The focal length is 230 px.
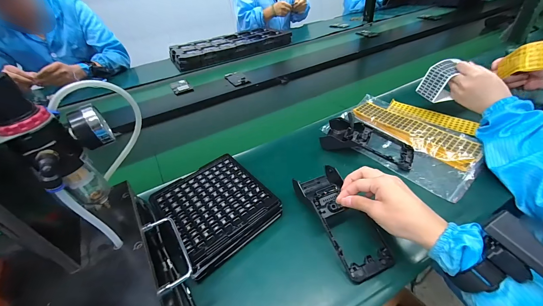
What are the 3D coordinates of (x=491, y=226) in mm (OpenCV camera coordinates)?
(226, 76, 241)

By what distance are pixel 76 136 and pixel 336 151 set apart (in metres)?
0.434

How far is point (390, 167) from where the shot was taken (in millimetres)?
456

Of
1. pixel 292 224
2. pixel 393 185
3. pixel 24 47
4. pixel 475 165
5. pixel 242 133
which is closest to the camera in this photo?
pixel 393 185

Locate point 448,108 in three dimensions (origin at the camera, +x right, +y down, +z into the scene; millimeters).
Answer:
(496, -123, 655)

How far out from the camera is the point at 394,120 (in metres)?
0.541

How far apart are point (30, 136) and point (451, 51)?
4.265ft

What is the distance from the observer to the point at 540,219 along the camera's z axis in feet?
1.193

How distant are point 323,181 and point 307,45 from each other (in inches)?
41.05

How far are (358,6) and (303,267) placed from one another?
1935 mm

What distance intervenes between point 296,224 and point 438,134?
1.186 feet

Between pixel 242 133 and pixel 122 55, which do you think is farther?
pixel 122 55

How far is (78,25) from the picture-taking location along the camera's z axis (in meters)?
1.123

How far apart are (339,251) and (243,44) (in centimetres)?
104.2

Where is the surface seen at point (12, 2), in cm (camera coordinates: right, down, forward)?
(-105.1, -61.2, 95.1)

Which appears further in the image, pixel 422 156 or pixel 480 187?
pixel 422 156

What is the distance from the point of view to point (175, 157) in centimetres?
58.7

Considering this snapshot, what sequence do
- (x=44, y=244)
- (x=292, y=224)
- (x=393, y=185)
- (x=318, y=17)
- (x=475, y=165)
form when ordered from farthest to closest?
(x=318, y=17), (x=475, y=165), (x=292, y=224), (x=393, y=185), (x=44, y=244)

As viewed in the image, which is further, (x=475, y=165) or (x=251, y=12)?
(x=251, y=12)

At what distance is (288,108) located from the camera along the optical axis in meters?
0.769

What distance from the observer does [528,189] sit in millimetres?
380

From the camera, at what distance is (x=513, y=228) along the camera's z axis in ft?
0.762

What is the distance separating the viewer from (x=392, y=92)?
0.669 m
